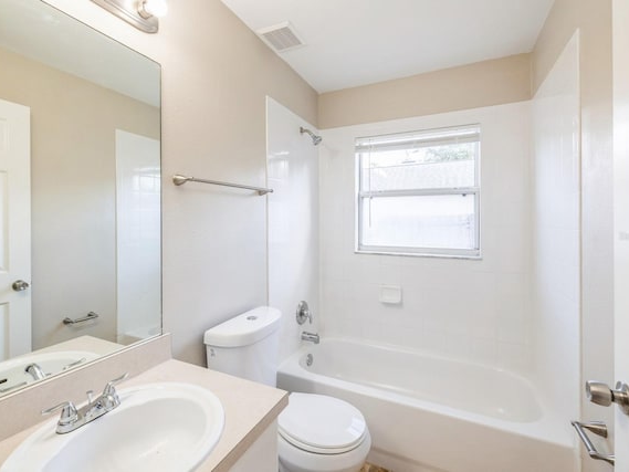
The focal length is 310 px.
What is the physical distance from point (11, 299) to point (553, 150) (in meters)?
2.22

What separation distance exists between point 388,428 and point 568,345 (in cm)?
94

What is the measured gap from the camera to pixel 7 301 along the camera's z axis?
781 millimetres

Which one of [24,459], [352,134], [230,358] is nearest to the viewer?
[24,459]

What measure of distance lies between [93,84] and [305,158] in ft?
4.89

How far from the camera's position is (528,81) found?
197cm

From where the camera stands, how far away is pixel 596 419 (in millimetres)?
1151

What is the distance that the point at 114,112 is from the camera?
104cm

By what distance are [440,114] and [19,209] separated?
7.59ft

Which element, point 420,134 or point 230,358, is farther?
point 420,134

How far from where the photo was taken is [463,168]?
2209 mm

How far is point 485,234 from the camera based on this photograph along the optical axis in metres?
2.10

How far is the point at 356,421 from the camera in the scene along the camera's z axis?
54.9 inches

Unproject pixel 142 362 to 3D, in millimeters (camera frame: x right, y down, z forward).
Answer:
(-616, 449, 1074)

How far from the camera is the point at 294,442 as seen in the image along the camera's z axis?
1.28m

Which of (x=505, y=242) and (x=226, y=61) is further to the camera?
(x=505, y=242)

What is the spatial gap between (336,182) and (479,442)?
73.0 inches

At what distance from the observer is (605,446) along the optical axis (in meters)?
1.08

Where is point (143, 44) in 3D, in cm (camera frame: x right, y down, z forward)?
(-63, -70, 111)

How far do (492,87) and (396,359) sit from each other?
79.0 inches

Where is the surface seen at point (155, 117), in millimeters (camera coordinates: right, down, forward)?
(-611, -453, 1156)

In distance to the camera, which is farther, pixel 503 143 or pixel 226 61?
pixel 503 143

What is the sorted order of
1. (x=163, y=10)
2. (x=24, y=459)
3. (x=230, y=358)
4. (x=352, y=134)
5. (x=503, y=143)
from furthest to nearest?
(x=352, y=134) → (x=503, y=143) → (x=230, y=358) → (x=163, y=10) → (x=24, y=459)
